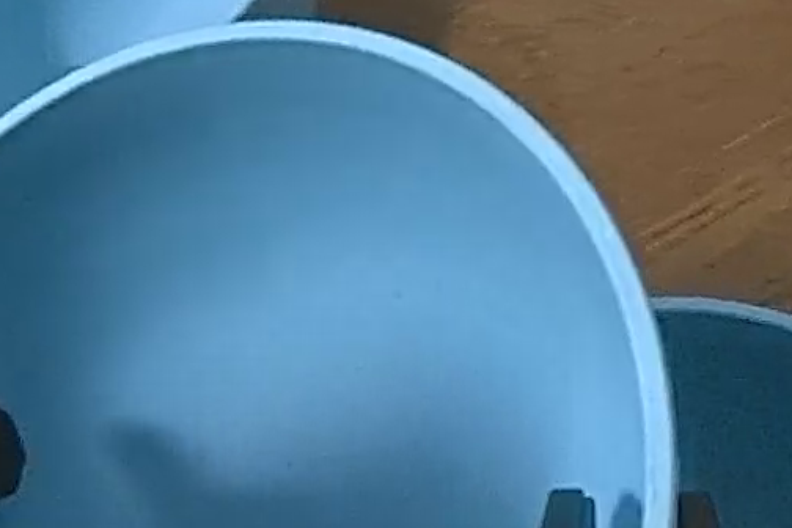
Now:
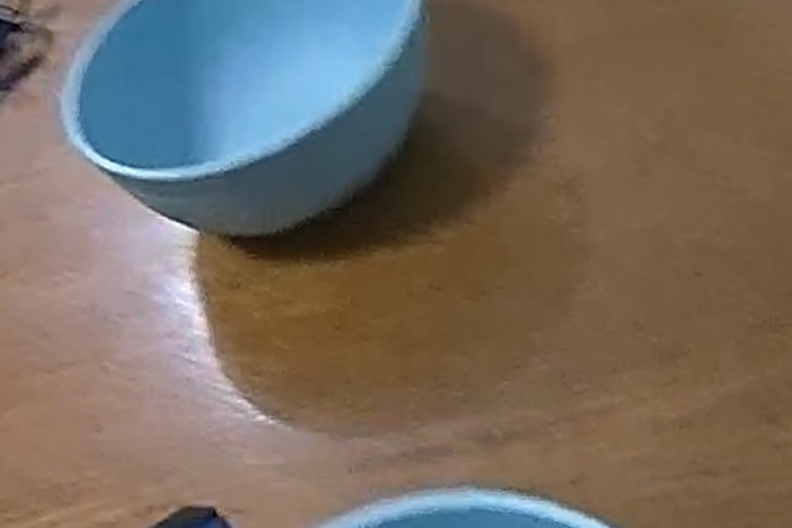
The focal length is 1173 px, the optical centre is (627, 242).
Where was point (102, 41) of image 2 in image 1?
out of view
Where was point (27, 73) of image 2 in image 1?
out of view
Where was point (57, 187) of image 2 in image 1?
out of view
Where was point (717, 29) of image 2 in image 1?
out of view
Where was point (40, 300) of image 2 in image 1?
out of view
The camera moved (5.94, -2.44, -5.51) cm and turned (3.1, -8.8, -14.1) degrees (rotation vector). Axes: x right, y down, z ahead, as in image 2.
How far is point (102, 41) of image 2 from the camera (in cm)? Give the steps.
Match in image 1: out of view, so can't triangulate
Depth by eye ~ 45.2 cm
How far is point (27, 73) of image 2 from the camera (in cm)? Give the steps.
Match in image 1: out of view, so can't triangulate
Depth by eye ~ 57.4 cm
